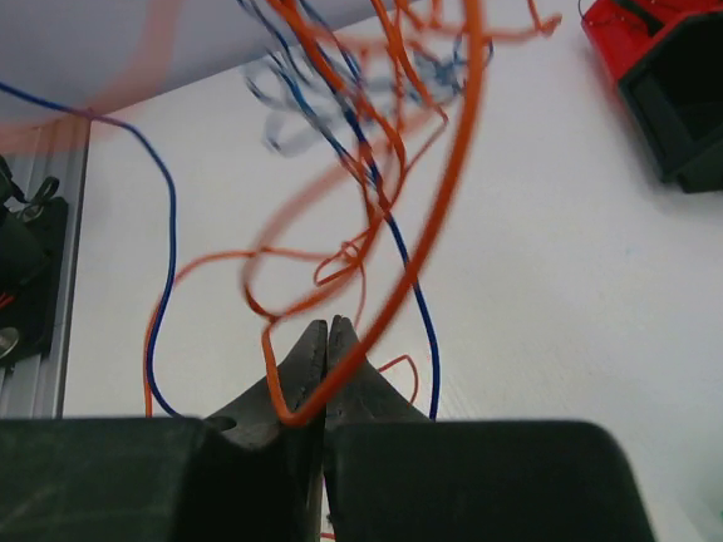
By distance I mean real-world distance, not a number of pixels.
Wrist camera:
The distance of the point at x=311, y=384 from the point at x=106, y=136 is about 614 millimetres.
In this image, the depth of the point at x=477, y=333 is roughly 328 millimetres.
Seen from the camera, the point at x=106, y=136 lies at a depth of 594 millimetres.
The distance between the camera and the point at x=38, y=252 comes out to 431 millimetres.
From where the picture was taken, the point at x=471, y=497 is about 31 millimetres away.
The difference in camera distance, the point at x=278, y=127 minus the point at x=311, y=384, is 436 millimetres.
